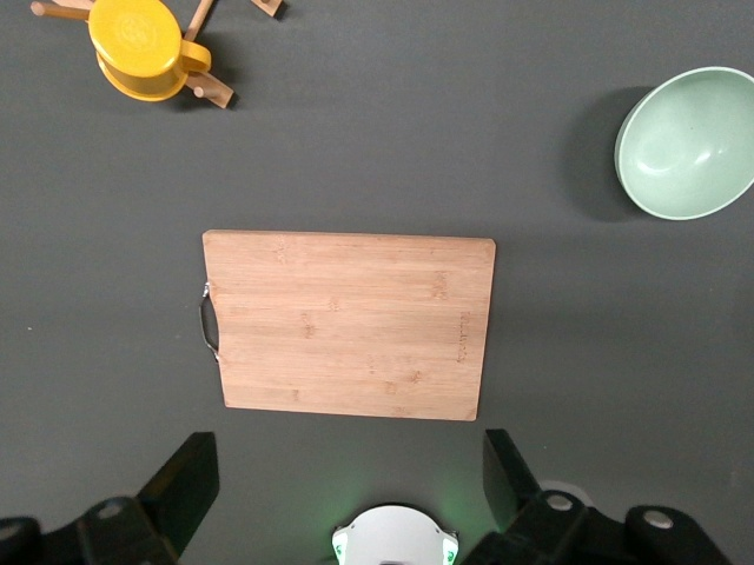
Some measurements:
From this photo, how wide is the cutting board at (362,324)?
~32.5 cm.
